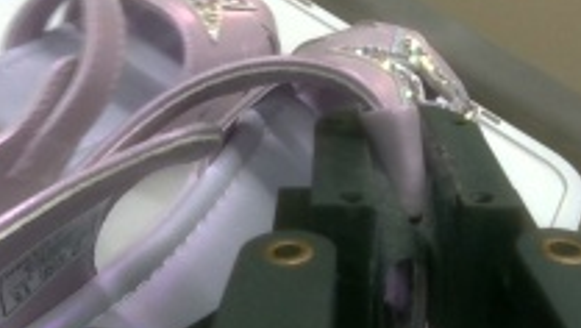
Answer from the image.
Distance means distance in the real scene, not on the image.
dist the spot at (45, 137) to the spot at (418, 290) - 6.7 cm.
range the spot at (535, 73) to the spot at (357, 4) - 69.3 cm.
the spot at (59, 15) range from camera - 21.5 cm.
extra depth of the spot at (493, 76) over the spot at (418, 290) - 192.9 cm.
